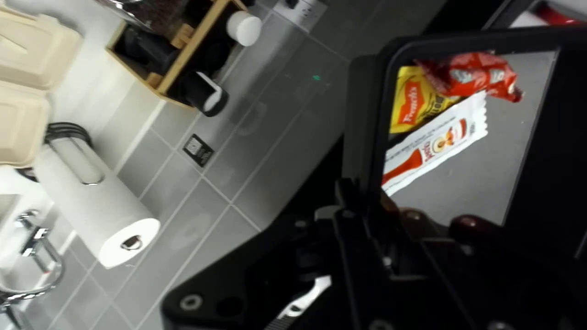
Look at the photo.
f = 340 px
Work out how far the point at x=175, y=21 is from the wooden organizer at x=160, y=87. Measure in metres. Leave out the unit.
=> 0.129
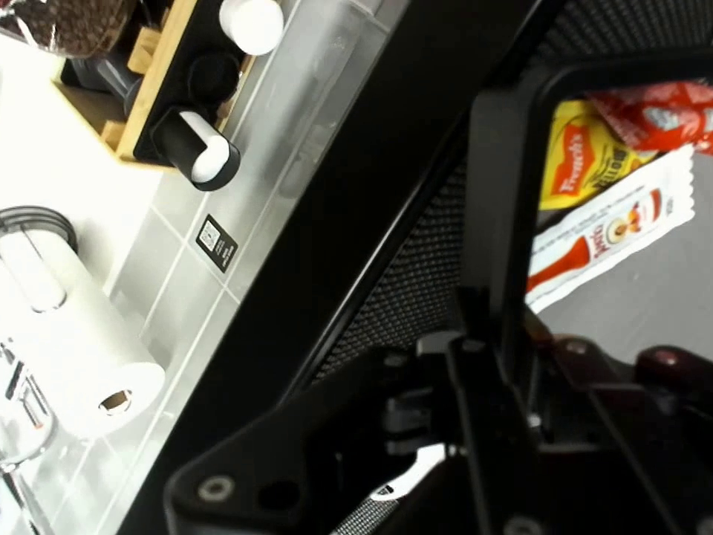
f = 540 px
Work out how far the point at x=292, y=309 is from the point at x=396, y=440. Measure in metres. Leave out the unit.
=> 0.140
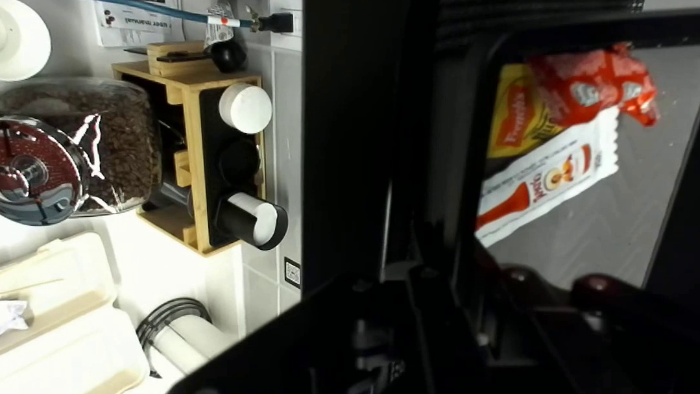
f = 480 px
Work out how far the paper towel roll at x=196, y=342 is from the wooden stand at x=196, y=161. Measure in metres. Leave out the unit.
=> 0.352
